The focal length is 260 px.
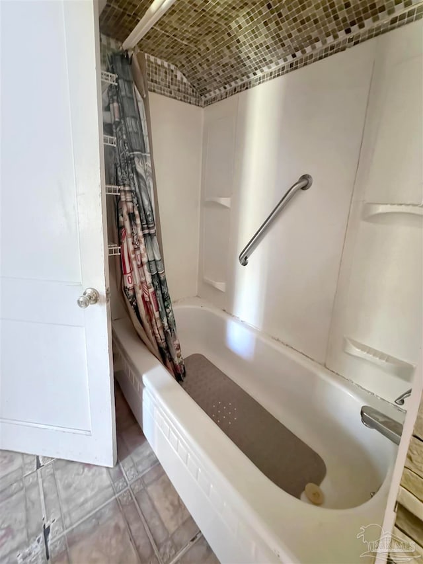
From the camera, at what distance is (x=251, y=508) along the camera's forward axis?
756 millimetres

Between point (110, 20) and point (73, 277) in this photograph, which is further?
point (110, 20)

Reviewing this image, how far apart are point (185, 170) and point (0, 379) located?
1.69 m

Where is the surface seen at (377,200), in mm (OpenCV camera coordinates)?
(722, -355, 1133)

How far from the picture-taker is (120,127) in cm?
128

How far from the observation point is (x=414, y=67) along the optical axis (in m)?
0.97

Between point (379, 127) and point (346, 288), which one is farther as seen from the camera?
point (346, 288)

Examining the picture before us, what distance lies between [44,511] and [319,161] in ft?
6.70

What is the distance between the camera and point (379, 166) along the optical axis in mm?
1110

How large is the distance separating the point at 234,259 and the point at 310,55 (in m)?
1.18

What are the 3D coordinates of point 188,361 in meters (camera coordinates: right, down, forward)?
(-0.17, 0.61, 1.99)

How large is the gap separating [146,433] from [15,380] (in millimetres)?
681

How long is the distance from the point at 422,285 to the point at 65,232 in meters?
1.45

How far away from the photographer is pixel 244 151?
167cm

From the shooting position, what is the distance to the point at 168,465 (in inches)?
46.2

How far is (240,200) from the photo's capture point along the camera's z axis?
5.76 ft

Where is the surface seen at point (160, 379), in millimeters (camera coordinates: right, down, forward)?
(-240, 461, 1233)

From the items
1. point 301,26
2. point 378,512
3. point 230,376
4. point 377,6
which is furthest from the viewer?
point 230,376

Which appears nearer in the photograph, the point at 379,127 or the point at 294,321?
the point at 379,127

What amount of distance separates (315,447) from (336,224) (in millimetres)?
1157

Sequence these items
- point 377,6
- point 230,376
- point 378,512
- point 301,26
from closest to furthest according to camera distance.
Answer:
point 378,512 < point 377,6 < point 301,26 < point 230,376

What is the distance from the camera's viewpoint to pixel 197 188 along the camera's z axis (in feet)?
6.70

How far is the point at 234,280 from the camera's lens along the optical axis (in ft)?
6.26
